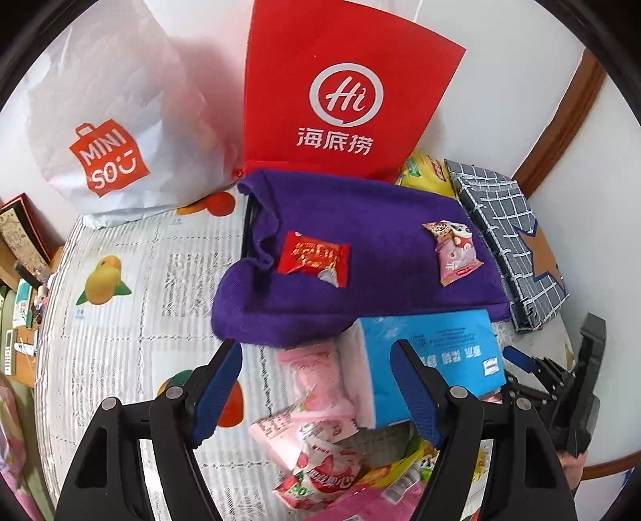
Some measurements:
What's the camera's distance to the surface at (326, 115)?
24.1 cm
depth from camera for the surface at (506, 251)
29.2 cm
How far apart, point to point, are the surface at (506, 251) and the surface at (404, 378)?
33.1 cm
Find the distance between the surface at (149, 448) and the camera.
14.0 cm
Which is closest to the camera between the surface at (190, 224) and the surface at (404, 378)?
the surface at (404, 378)
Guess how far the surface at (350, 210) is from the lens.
33.0 cm
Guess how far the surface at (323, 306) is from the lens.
24.4 cm
